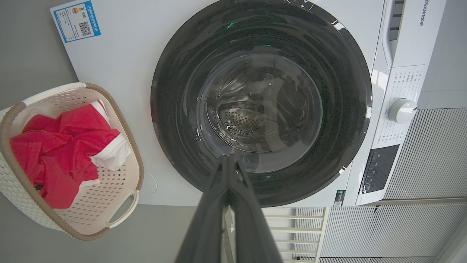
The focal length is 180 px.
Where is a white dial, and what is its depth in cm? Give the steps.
Location: (401, 111)
Edges: (396, 122), (407, 99)
Size in the image = sqrt((407 - 396)^2 + (122 - 99)^2) = 25 px
True size: about 4.9 cm
Depth = focal length * true size / size in the image = 180 * 4.9 / 25 = 35.3 cm
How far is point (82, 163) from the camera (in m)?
0.340
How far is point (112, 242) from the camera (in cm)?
46.9
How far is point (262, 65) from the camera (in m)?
0.369
